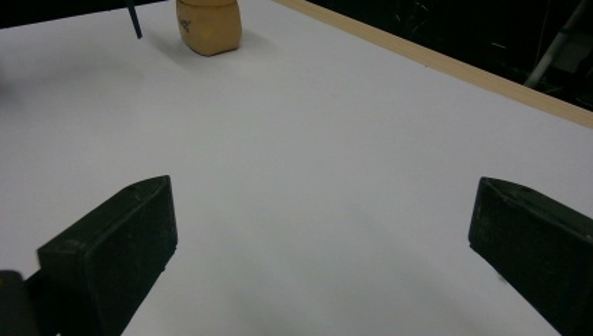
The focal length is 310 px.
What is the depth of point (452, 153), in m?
0.258
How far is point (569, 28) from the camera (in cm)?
116.6
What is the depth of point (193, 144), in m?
0.254
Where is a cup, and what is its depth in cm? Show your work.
Pixel: (209, 24)
Opposite edges: (179, 28), (241, 28)
Size in pixels = 241 − 179 = 62 px
Real size ≈ 7.2 cm
Depth = focal length × real size ÷ size in pixels = 310 × 7.2 ÷ 62 = 36.0 cm
